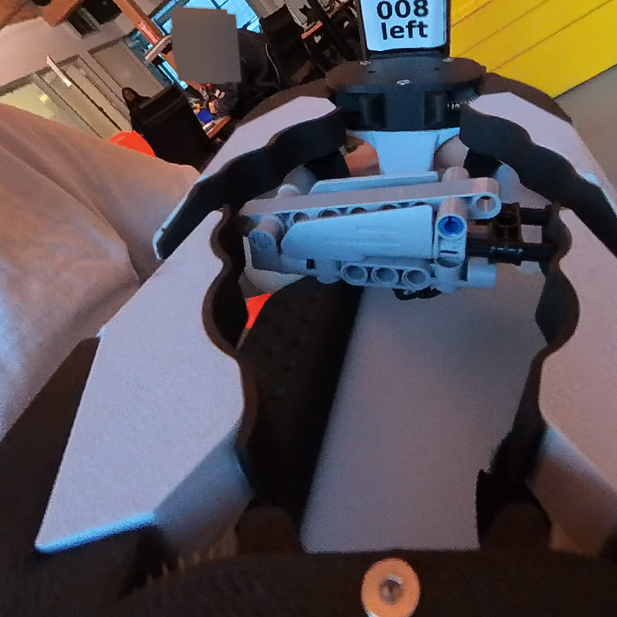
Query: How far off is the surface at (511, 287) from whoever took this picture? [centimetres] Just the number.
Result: 25.5
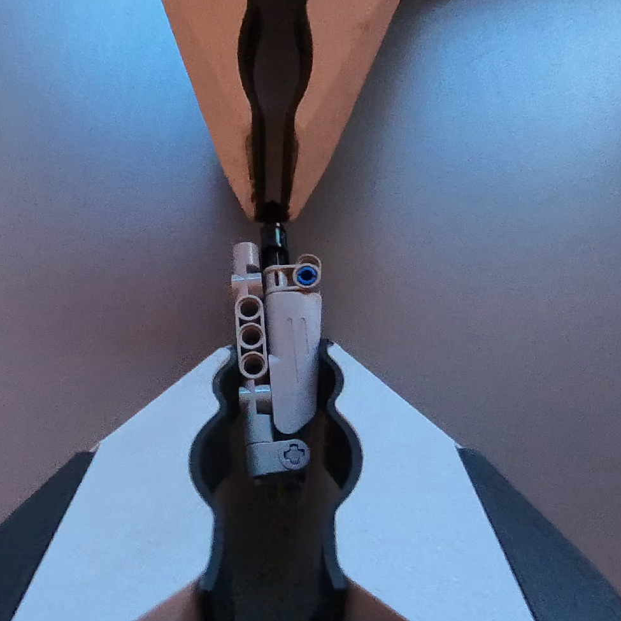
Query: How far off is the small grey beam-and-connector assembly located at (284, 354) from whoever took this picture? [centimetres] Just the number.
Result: 13.0
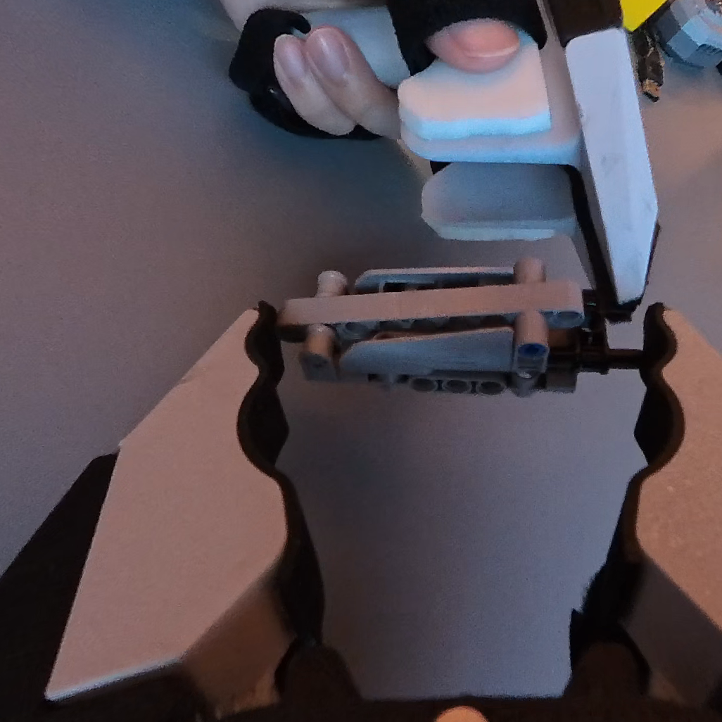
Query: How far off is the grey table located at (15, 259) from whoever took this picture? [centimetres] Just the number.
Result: 16.4
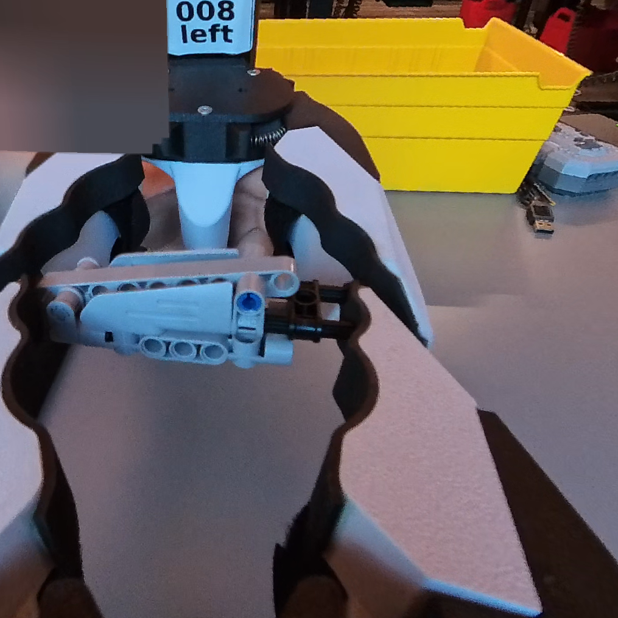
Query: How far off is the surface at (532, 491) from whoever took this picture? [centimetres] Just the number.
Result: 8.1
